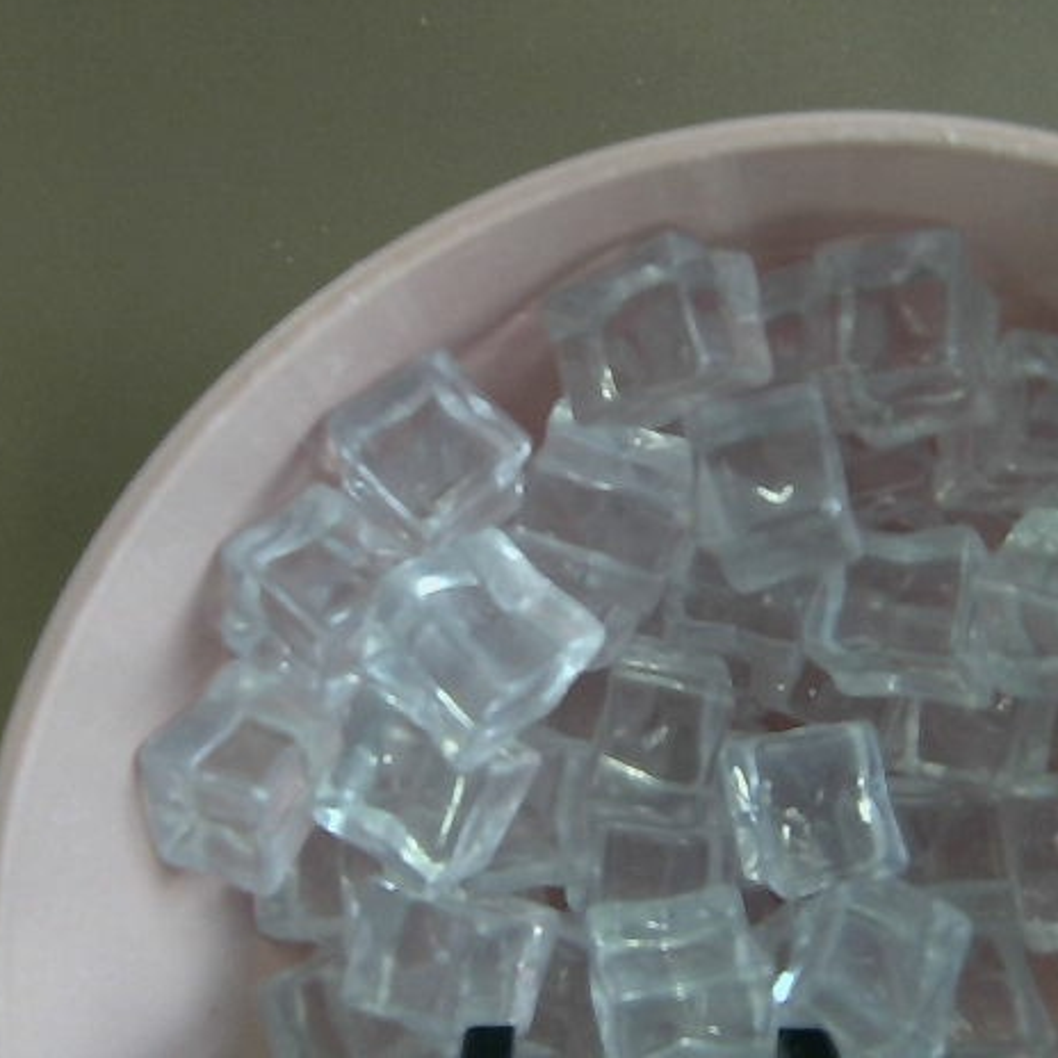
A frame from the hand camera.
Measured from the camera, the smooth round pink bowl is 6 inches away.
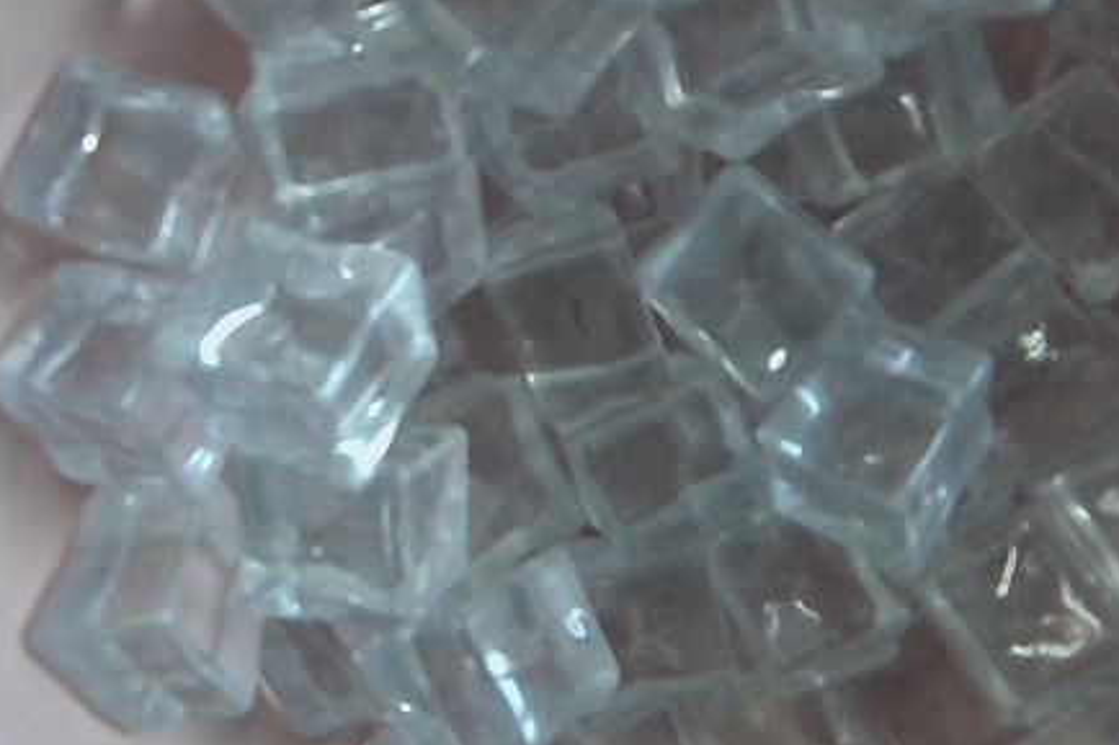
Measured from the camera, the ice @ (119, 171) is 5 inches away.
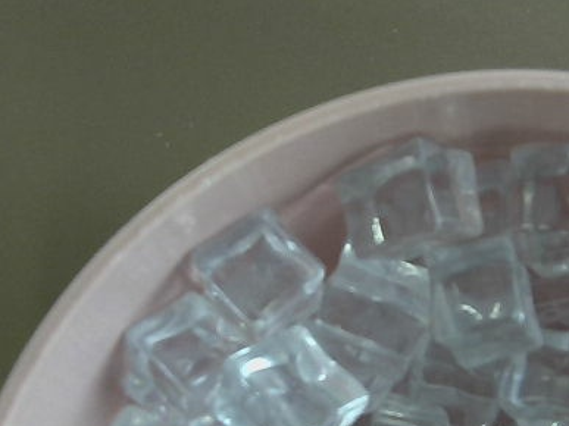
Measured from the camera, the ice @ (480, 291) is 6 inches away.
